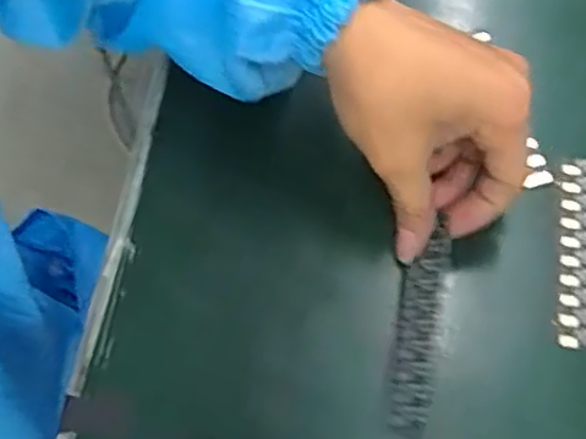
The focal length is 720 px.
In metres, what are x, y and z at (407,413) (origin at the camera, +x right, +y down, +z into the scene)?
(0.050, 0.085, 0.309)

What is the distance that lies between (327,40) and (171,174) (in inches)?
5.04

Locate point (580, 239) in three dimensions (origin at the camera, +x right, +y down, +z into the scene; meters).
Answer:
(0.139, 0.010, 0.348)

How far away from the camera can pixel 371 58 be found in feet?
0.980

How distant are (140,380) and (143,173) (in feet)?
0.365

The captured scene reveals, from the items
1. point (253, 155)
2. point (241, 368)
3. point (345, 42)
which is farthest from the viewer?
point (253, 155)

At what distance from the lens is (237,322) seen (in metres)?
0.345

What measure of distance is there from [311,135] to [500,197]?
12.6cm

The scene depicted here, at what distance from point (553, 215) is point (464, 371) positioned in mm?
94

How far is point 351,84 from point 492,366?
0.141 m

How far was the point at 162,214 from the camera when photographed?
14.70 inches

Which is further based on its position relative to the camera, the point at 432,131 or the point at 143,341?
the point at 143,341

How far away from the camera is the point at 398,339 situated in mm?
329

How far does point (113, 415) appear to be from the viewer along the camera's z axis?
1.054 feet

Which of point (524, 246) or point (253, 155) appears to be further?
point (253, 155)

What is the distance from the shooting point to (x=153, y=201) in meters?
0.377

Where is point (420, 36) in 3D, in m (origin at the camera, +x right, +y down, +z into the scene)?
(0.052, -0.074, 0.298)

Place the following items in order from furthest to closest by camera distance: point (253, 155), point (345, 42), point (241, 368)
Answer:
point (253, 155), point (241, 368), point (345, 42)

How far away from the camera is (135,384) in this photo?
0.329 meters

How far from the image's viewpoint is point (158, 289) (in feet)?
1.160

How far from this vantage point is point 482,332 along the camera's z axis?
13.06 inches

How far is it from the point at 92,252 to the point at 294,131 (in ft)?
0.688
